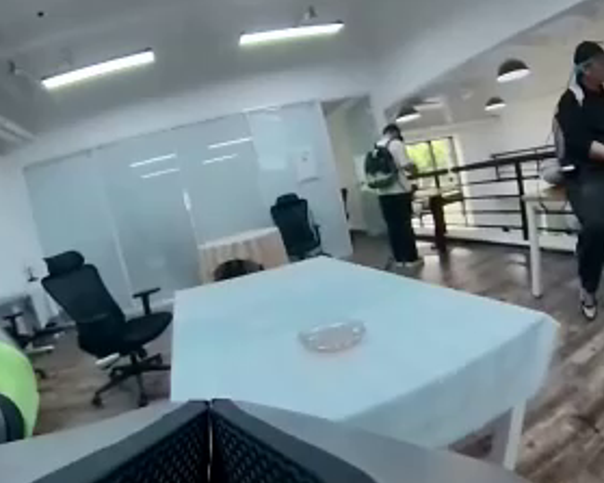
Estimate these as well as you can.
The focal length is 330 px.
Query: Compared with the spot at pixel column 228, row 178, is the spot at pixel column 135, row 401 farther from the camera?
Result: No
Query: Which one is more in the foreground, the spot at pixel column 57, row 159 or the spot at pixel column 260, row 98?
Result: The spot at pixel column 57, row 159
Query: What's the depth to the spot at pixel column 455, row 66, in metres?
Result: 3.52 m
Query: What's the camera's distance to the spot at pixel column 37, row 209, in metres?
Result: 3.28 m
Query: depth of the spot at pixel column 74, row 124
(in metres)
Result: 3.38 m
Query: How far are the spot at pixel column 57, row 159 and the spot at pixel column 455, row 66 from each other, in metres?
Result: 4.98 m
